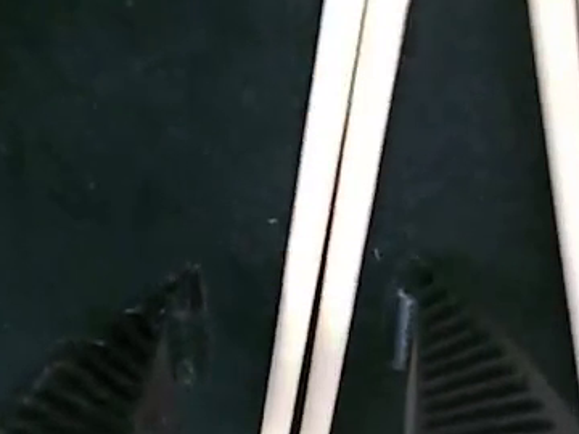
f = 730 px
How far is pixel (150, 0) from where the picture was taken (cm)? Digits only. 10.8
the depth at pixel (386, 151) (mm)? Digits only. 119
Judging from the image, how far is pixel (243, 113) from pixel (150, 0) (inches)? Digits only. 0.9
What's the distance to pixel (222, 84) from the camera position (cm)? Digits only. 11.4
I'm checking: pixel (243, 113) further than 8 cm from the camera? Yes.
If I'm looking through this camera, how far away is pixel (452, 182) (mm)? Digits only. 122
